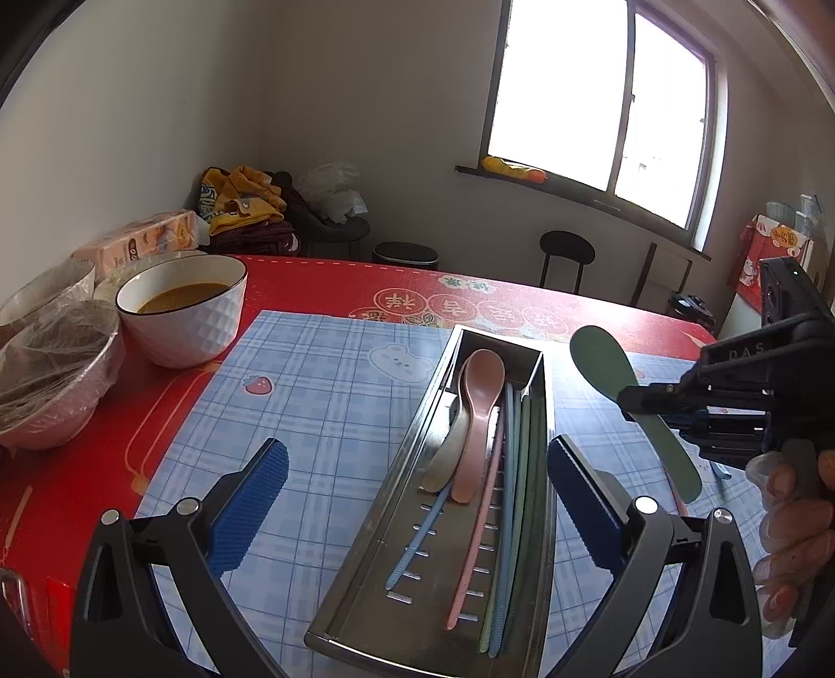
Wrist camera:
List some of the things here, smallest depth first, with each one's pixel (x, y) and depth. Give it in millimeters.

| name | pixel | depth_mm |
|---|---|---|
| blue chopstick | [409, 552] | 157 |
| pink chopstick | [477, 533] | 171 |
| beige spoon | [441, 468] | 200 |
| white bowl | [193, 335] | 231 |
| pink spoon | [482, 384] | 273 |
| black chair | [311, 229] | 855 |
| black chair | [568, 245] | 1152 |

